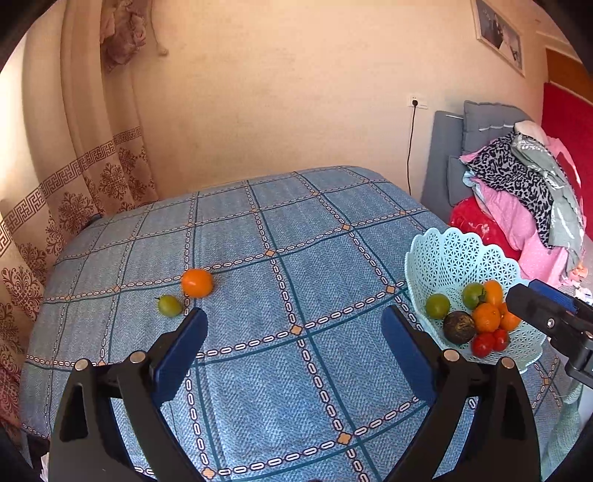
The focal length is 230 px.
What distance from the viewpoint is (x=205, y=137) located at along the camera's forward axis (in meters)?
0.952

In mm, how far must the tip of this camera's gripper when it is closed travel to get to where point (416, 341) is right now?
73

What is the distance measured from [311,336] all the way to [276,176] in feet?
1.395

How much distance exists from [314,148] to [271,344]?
1.098 meters

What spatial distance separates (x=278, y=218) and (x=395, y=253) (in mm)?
206

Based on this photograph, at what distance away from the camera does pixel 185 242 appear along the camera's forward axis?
0.355 metres

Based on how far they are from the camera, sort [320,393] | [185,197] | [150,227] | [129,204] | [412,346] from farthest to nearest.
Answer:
[129,204] > [185,197] > [150,227] > [320,393] > [412,346]

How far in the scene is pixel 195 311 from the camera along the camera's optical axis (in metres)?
0.100

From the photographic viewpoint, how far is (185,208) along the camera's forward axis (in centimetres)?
45.4

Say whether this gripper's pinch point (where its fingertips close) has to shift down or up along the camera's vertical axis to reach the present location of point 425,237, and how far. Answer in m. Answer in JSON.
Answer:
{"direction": "up", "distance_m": 0.044}

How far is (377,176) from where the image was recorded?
0.515 m

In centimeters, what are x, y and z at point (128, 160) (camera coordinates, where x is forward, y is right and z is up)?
(81.5, -78.6, 39.9)

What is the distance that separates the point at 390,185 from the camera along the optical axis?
1.554 feet

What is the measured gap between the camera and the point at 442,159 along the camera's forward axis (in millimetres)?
1192

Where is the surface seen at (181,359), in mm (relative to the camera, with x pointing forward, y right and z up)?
(77, -46, -47)

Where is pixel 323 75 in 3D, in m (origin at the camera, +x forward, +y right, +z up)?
(0.895, 0.146, 0.833)

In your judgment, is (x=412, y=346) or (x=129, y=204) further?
(x=129, y=204)

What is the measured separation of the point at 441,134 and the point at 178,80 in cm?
154.8

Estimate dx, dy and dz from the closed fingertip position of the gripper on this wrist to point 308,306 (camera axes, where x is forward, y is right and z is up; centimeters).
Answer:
(12.9, 1.7, -3.7)

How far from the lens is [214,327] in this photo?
0.238 meters

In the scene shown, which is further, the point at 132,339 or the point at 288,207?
the point at 288,207

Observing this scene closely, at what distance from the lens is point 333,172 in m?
0.548

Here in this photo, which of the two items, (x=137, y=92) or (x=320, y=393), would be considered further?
(x=137, y=92)

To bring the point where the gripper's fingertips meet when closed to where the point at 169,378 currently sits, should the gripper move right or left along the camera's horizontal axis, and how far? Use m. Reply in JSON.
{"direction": "left", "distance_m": 0.046}

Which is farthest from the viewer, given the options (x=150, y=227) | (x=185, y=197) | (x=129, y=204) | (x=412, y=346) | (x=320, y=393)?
(x=129, y=204)

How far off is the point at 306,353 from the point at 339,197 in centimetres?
30.3

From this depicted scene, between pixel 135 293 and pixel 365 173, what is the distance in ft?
1.766
